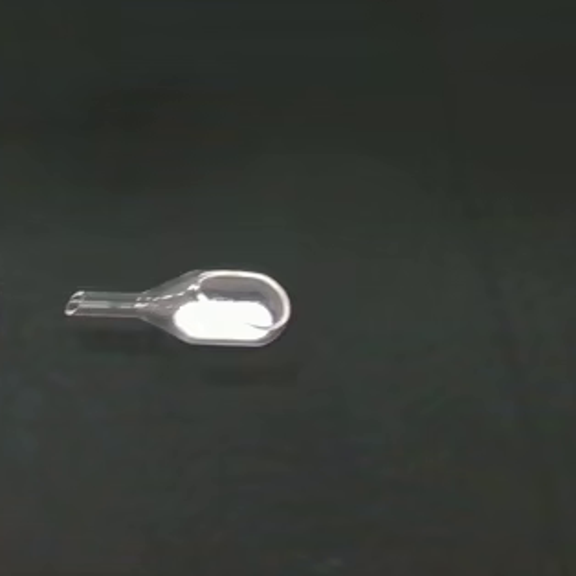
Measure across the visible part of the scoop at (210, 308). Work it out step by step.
Real size ≈ 10.9 cm
Edges: (66, 308), (290, 308)
Apparent size = 290 - 66 = 224 px
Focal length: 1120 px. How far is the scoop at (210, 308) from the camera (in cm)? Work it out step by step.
Depth = focal length × real size / apparent size = 1120 × 10.9 / 224 = 54.5 cm
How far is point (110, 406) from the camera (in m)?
0.510
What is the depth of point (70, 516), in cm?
47.3
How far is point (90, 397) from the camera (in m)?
0.513
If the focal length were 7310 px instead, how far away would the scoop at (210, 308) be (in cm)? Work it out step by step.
Depth = focal length × real size / apparent size = 7310 × 10.9 / 224 = 355.7 cm
